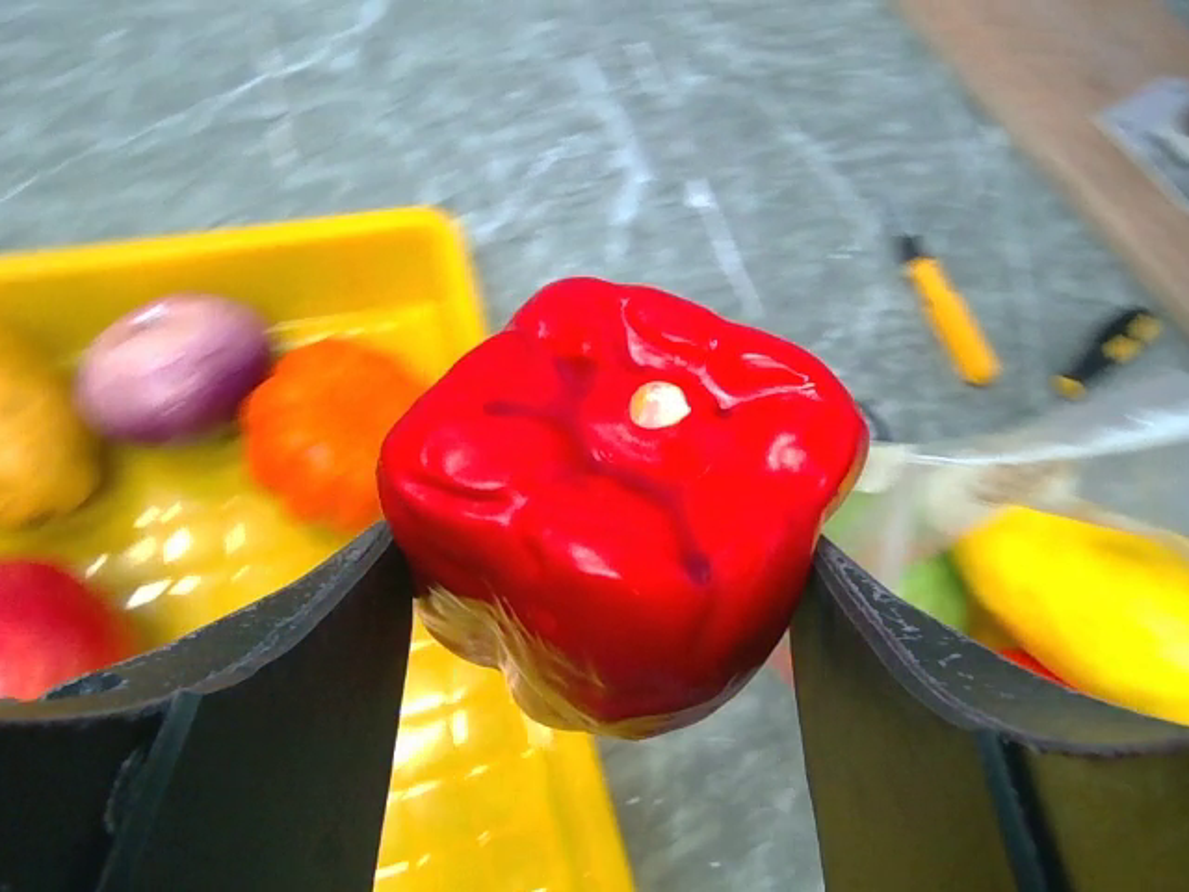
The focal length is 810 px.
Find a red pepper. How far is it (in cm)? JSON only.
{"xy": [621, 459], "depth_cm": 11.5}
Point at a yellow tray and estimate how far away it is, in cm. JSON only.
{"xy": [184, 543], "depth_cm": 34.6}
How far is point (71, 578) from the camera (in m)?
0.282
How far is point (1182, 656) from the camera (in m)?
0.256
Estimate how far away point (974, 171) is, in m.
0.533
